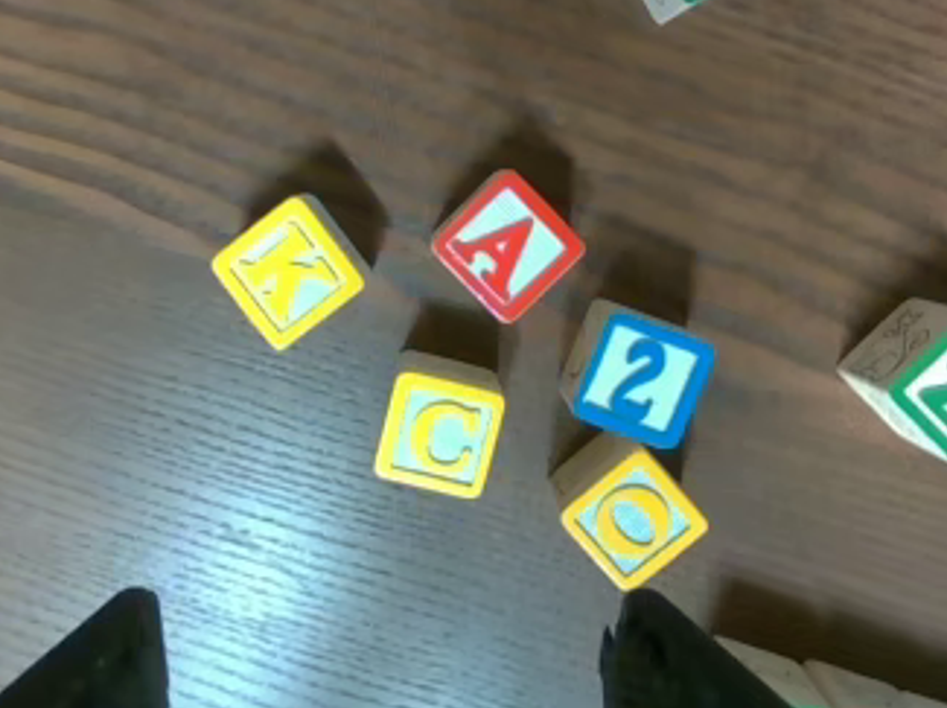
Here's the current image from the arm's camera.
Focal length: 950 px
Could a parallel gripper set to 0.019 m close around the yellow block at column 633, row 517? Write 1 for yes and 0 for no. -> 0
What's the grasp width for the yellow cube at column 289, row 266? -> 0.033 m
